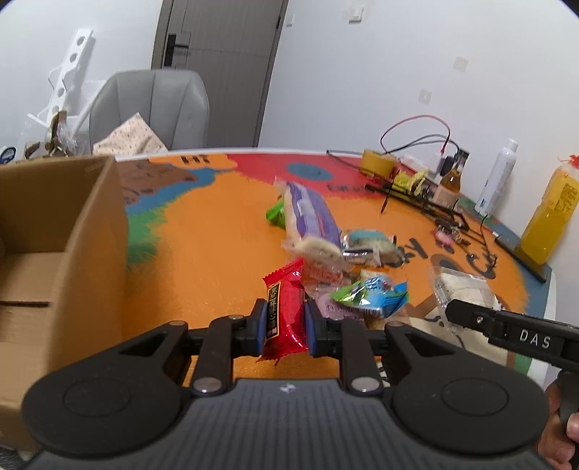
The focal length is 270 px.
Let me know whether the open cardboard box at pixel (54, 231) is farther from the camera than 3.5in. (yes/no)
Yes.
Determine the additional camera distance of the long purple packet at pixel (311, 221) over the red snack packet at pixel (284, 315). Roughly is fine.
4in.
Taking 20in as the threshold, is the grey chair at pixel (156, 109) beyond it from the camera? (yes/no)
Yes.
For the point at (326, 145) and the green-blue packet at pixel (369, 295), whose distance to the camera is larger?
The point at (326, 145).
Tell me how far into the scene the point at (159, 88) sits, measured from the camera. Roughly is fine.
33in.
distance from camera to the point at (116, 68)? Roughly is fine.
48in.
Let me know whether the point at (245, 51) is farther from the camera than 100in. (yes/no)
No.
